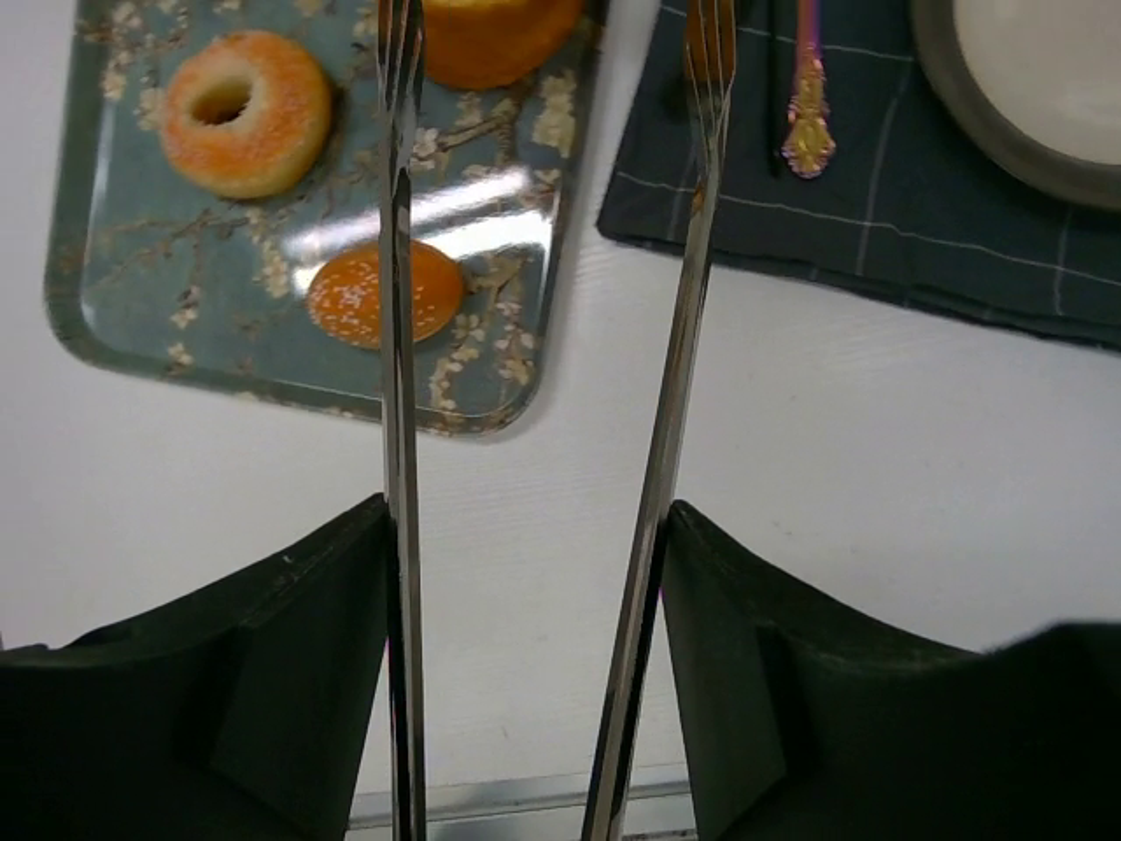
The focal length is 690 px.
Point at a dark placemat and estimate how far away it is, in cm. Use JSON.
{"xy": [913, 219], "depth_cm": 34.7}
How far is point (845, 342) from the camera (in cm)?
36.4
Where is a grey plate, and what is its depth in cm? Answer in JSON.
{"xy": [1072, 179], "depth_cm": 32.2}
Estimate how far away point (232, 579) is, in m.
0.096
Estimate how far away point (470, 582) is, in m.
0.398
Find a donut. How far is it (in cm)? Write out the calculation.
Location: (247, 104)
Opposite edges: (208, 190), (284, 38)
Size in the image = √((284 - 208)² + (190 - 38)²) = 170 px
Actual size ≈ 9.1 cm
Depth = focal length × actual size / size in the image = 690 × 9.1 / 170 = 36.9 cm
